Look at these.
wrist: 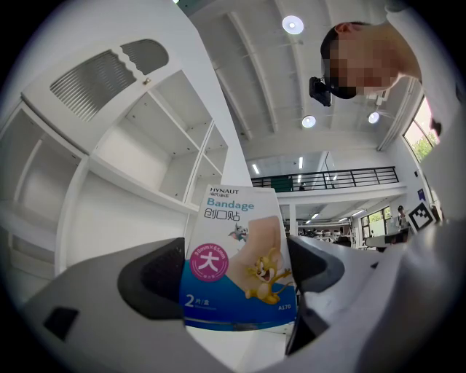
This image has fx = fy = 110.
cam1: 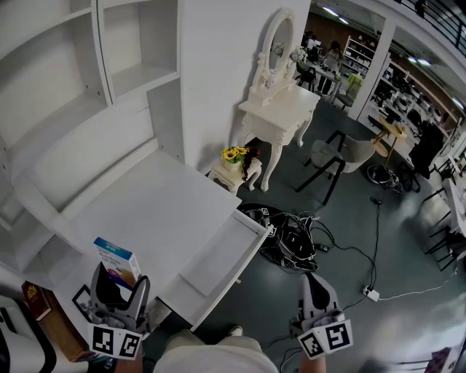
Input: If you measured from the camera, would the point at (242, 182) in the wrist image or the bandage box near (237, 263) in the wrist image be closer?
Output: The bandage box near (237, 263) in the wrist image.
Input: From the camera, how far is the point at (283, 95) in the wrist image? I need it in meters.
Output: 3.54 m.
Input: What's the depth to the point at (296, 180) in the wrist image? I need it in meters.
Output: 4.26 m.
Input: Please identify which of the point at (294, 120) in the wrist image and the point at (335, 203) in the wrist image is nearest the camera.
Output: The point at (335, 203) in the wrist image.
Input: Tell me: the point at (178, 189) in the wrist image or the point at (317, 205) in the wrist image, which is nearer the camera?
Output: The point at (178, 189) in the wrist image.
